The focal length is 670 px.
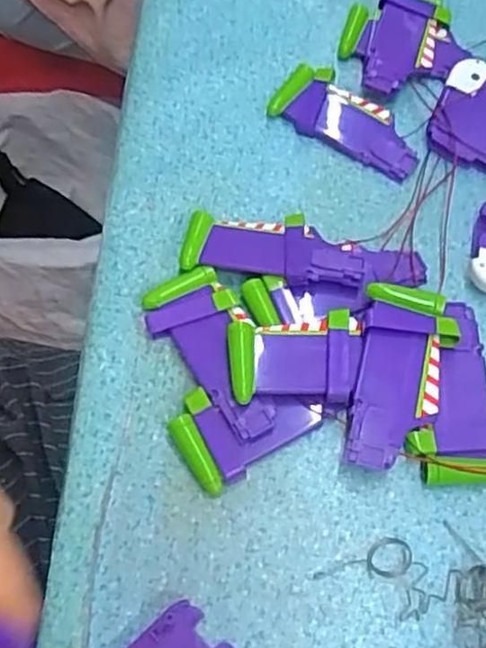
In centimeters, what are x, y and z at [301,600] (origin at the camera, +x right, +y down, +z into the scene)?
(2.5, 11.6, 27.3)

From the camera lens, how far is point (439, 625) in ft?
0.870

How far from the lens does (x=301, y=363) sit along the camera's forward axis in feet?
0.994

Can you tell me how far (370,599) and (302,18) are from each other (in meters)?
0.346

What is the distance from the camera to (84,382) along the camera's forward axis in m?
0.322

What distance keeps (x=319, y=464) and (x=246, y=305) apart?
0.085 metres

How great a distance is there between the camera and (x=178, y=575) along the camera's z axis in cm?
28.0

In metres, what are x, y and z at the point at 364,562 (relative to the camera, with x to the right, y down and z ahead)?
(0.052, 0.102, 0.278)

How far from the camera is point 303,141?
0.380m

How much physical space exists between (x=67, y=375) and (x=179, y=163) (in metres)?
0.173

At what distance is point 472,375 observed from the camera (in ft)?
1.009

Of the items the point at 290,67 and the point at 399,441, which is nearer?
the point at 399,441

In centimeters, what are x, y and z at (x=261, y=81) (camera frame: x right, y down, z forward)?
(1.2, -14.3, 40.2)

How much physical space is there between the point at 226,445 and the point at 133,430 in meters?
0.045

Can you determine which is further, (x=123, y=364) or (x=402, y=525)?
(x=123, y=364)

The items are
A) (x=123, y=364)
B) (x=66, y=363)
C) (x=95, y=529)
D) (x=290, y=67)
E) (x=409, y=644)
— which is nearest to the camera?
(x=409, y=644)

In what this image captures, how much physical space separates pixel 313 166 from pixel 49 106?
0.622 m

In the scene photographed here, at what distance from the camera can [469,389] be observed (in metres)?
0.302

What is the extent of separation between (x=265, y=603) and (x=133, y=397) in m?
0.111

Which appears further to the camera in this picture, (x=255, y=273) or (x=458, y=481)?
(x=255, y=273)

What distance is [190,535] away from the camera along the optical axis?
0.287 m

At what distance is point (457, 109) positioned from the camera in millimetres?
369

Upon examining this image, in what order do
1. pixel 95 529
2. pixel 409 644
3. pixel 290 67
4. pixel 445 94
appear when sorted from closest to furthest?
1. pixel 409 644
2. pixel 95 529
3. pixel 445 94
4. pixel 290 67
